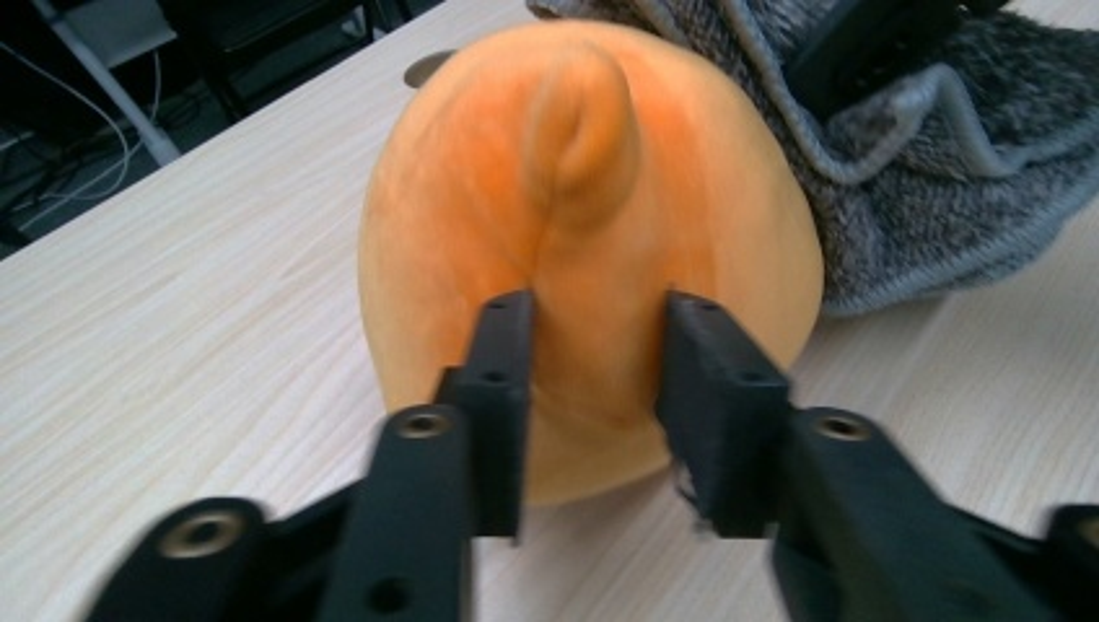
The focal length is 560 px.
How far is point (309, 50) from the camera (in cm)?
166.1
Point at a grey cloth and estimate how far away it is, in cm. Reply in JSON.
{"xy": [947, 172], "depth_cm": 14.2}
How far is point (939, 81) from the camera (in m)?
0.125
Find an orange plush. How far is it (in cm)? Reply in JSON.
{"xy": [581, 182], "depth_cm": 9.5}
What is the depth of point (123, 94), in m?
1.487
